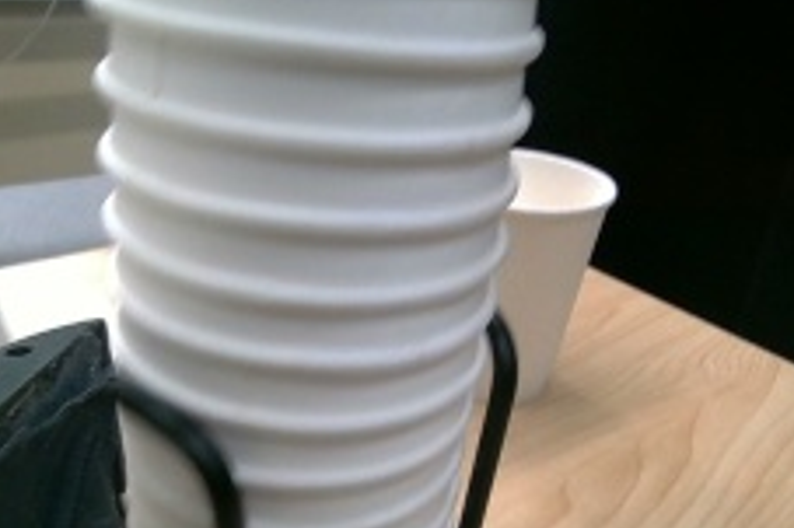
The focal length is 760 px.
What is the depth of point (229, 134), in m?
0.121
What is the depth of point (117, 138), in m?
0.140
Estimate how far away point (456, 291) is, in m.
0.146
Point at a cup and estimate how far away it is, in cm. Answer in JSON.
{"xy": [564, 190], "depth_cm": 38.4}
